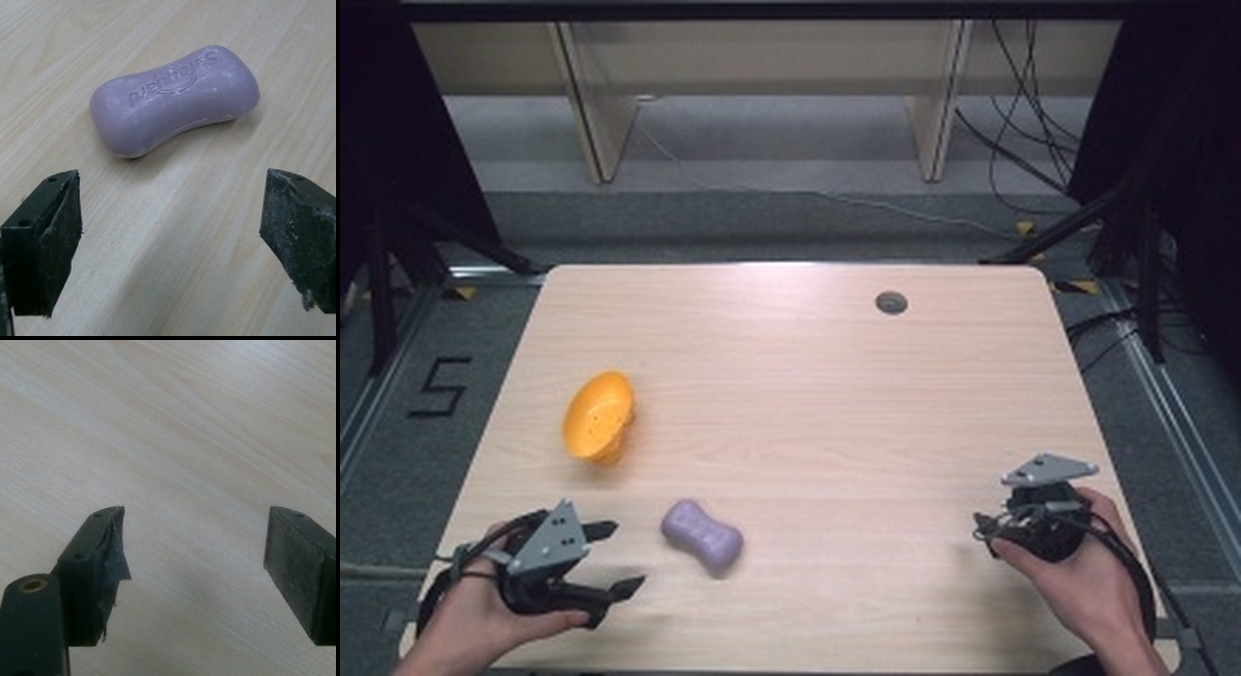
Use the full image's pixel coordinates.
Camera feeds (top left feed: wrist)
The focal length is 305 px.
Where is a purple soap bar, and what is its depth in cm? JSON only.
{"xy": [174, 101], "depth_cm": 15.6}
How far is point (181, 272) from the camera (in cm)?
14.1
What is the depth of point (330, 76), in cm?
19.8
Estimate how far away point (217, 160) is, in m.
0.171
